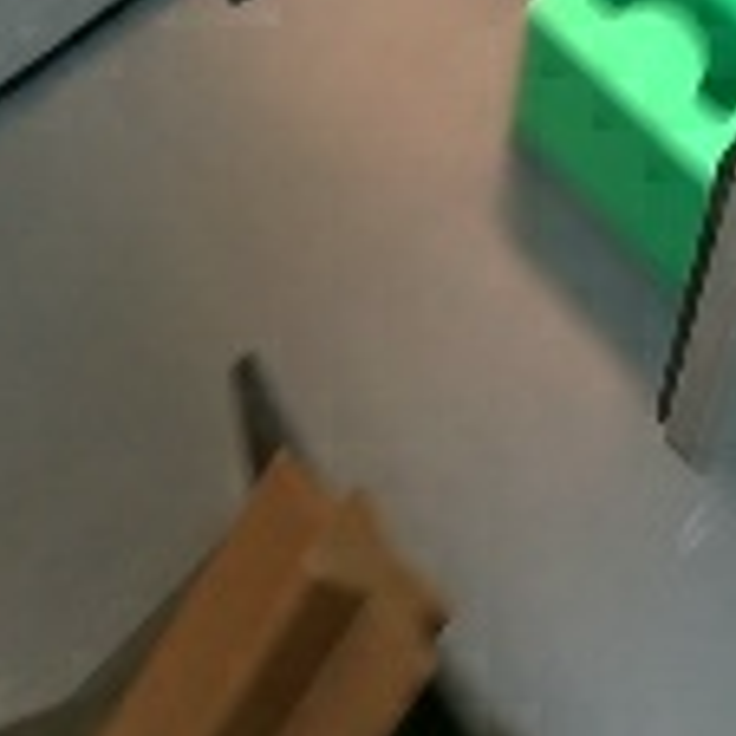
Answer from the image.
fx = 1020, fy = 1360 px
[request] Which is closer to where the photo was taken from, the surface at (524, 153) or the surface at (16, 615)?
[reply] The surface at (16, 615).
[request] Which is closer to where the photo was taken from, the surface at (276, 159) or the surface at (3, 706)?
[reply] The surface at (3, 706).
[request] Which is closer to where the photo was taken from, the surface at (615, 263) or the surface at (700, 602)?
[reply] The surface at (700, 602).
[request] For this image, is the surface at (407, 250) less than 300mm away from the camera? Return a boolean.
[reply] False
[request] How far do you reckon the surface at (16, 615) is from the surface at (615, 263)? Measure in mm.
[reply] 225mm.
